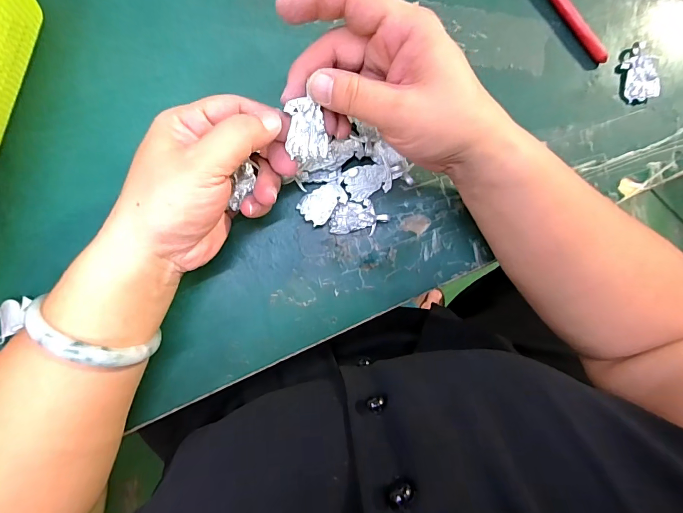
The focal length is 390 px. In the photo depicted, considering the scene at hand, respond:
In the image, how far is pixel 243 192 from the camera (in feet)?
0.775

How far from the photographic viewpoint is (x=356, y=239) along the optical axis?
0.277 metres

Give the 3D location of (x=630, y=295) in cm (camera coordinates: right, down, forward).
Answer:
(17.6, 2.4, 23.8)

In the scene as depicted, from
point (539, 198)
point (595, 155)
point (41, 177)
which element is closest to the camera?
point (539, 198)

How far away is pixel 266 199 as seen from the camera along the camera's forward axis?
226 millimetres

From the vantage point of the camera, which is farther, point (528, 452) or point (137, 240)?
point (137, 240)

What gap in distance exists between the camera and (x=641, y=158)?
295 millimetres

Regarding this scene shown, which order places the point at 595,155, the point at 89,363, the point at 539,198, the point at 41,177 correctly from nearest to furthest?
the point at 89,363
the point at 539,198
the point at 41,177
the point at 595,155

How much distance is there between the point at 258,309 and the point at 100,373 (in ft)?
0.327

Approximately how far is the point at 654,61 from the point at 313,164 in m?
0.267

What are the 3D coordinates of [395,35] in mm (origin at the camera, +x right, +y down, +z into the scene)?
(26, -109, 191)

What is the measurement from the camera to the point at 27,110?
0.260 metres

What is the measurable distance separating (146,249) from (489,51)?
0.277m

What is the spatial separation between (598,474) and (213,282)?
0.236 meters

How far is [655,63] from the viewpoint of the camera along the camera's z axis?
296mm

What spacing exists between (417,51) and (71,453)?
0.902 feet

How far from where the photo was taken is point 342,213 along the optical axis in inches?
10.75

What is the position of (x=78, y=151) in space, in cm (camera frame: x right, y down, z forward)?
(-18.1, -7.2, 26.2)

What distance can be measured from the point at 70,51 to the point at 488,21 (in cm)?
30.3

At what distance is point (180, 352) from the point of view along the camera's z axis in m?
0.266

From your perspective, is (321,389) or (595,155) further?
(595,155)

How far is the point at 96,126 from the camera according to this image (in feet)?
0.865
